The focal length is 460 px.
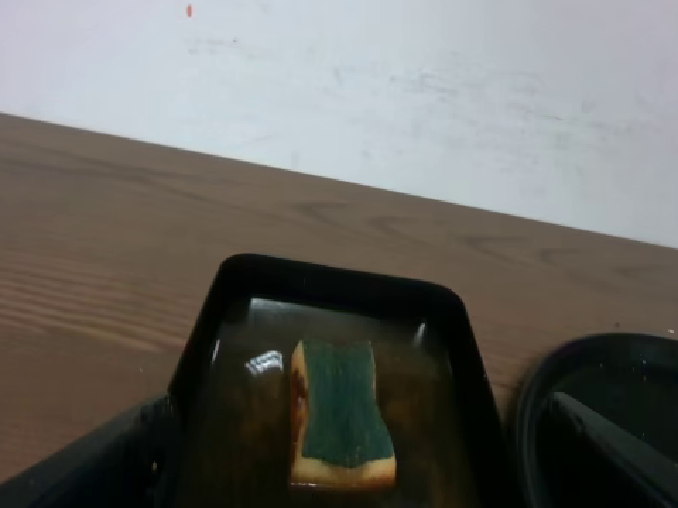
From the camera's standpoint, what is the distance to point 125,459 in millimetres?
77

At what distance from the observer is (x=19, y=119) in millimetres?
592

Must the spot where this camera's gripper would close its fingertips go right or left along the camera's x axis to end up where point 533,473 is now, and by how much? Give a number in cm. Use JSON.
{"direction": "right", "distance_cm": 11.5}

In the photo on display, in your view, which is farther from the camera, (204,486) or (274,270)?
(274,270)

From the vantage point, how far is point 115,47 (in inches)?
21.36

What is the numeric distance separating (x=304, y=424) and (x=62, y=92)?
54.0cm

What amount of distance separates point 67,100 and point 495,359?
0.582m

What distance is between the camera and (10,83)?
576 mm

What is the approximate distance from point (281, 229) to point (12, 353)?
252 mm

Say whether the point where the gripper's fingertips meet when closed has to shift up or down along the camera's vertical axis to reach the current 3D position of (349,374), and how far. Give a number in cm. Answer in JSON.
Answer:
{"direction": "down", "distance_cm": 4.0}

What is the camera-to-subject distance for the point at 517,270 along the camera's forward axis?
1.627 ft

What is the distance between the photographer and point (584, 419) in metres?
0.078

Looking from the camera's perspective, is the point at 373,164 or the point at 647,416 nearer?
the point at 647,416

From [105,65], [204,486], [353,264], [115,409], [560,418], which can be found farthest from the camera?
[105,65]

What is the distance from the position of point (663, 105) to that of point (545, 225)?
0.643ft

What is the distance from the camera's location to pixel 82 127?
599mm

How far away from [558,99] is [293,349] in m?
0.439

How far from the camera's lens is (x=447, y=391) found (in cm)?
32.5

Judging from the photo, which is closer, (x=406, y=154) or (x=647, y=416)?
(x=647, y=416)

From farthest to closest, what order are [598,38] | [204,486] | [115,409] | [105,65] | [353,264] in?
[105,65] > [598,38] > [353,264] > [115,409] > [204,486]

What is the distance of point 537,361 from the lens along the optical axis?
0.374 metres

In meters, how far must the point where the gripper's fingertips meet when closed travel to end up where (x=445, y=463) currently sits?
0.211

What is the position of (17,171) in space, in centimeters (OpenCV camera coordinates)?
(-33.0, -8.5, 48.4)

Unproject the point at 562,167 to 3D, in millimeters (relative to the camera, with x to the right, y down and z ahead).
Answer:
(291, -113, 580)

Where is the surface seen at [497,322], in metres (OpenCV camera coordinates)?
(0.144, 0.062, 0.410)

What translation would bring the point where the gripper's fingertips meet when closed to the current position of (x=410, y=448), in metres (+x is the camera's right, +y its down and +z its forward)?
(0.040, 0.086, 0.185)

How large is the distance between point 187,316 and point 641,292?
19.08 inches
